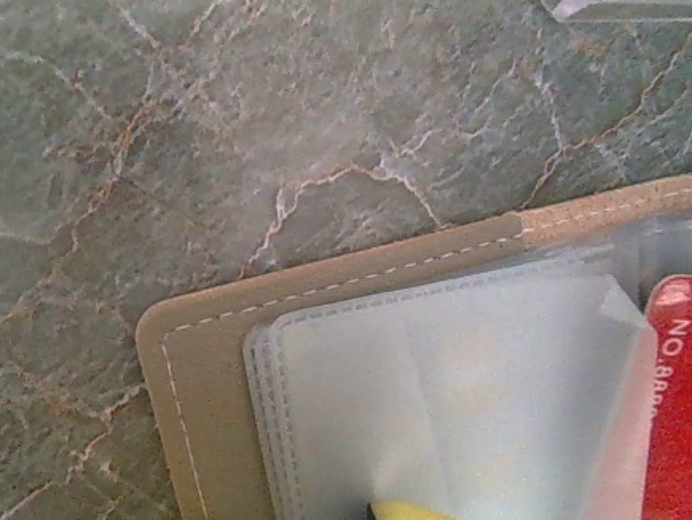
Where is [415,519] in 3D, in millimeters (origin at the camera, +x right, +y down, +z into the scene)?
(9, 34, 82)

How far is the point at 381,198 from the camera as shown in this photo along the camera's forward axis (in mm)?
90

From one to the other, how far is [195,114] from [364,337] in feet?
0.124

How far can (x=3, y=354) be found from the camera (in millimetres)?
75

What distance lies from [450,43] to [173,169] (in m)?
0.042

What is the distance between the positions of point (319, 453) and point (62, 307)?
0.042 m

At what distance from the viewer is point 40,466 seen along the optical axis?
80mm

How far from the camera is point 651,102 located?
105 millimetres

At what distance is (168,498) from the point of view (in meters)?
0.088

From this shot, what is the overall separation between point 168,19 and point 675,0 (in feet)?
0.249

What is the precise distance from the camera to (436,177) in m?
0.093

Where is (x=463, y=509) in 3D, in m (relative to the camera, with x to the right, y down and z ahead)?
(0.018, 0.040, 0.099)

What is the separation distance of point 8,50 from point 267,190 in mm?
35

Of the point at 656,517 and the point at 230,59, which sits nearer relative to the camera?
the point at 230,59

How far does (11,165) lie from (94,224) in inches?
0.46

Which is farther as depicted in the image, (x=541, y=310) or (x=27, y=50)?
(x=541, y=310)

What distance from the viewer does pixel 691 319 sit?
0.308 feet

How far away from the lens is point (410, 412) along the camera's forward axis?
0.093 m

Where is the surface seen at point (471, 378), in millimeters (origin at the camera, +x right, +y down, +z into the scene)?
(18, 18, 95)

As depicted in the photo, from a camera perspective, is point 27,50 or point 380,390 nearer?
point 27,50

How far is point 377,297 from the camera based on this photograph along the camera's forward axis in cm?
9.0
